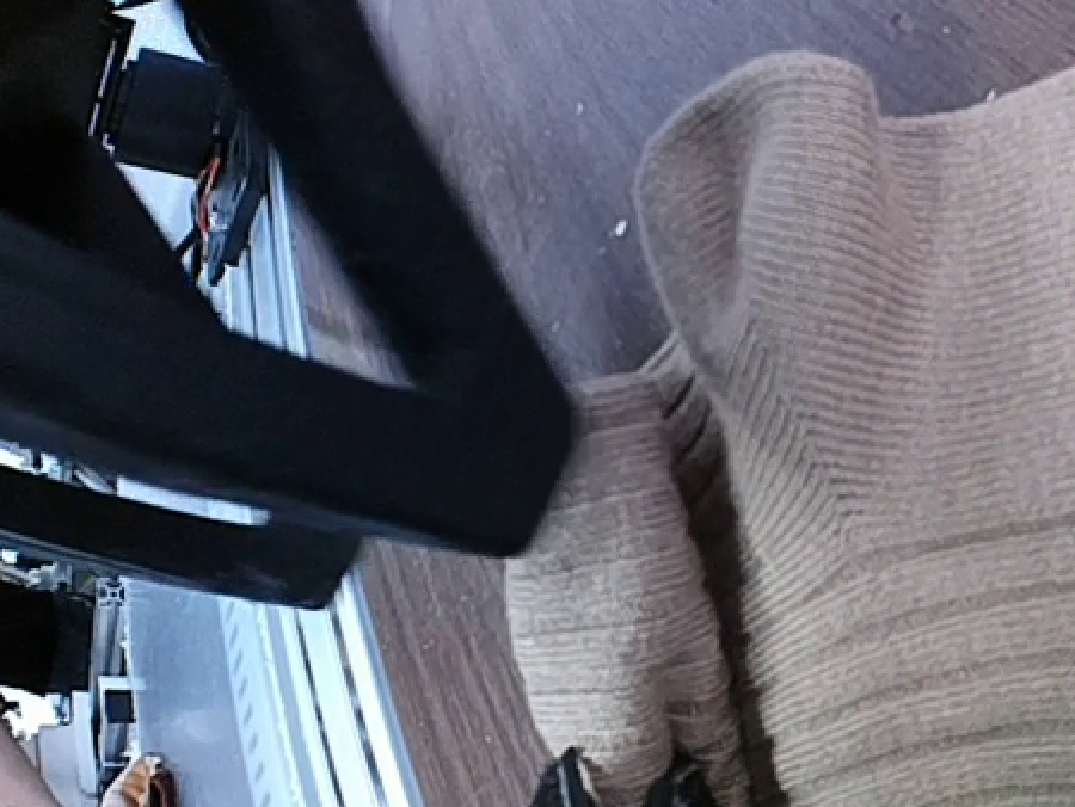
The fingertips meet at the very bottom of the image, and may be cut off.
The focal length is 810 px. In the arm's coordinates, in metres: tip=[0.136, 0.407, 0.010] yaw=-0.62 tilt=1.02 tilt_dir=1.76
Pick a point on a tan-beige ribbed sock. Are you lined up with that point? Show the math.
Tan-beige ribbed sock: pixel (1023, 352)
Going straight down, the gripper lands at: (659, 782)
Error right in the picture ≈ 0.052 m
Error up in the picture ≈ 0.047 m
Picture right, in the arm's axes = (cos(yaw), sin(yaw)) = (cos(-0.62), sin(-0.62)) = (0.814, -0.581)
Picture up, in the arm's axes = (-sin(yaw), cos(yaw)) = (0.581, 0.814)
Move = error right · picture right + error up · picture up = 0.052 · (0.814, -0.581) + 0.047 · (0.581, 0.814) = (0.070, 0.008) m
New position = tip + move = (0.136, 0.407) + (0.070, 0.008) = (0.206, 0.415) m
Distance to move = √(0.070² + 0.008²) = 0.070 m
Lined up (within 0.02 m)? 0.070 ≥ 0.02, so no
